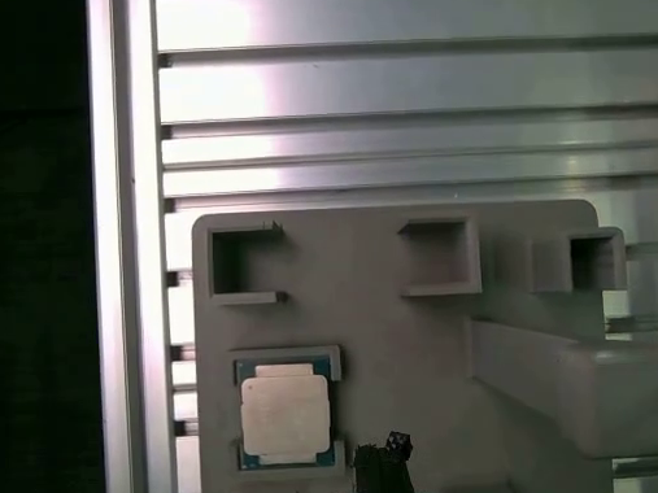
Range to the spot at pixel 395,0? Reply in plain English. -> 28.9cm, roughly.
please estimate depth for the cpu at 284,414
Reply in plain English. -> That's 25.1cm.
What's the distance from my viewpoint to the spot at pixel 223,266? Reply in plain English. -> The camera is 25.0cm from the spot at pixel 223,266.
At what distance from the camera does the spot at pixel 94,405 appear? Reply in plain English. -> The depth is 109.8cm.
Is the spot at pixel 157,212 nearer than 70cm to the camera or not? -> yes
Work out how far the spot at pixel 24,406 is from the camera's viewpoint. Reply in plain English. -> The depth is 109.9cm.
Camera-to-spot at pixel 488,120 range? Reply in plain English. -> About 28.5cm from the camera.
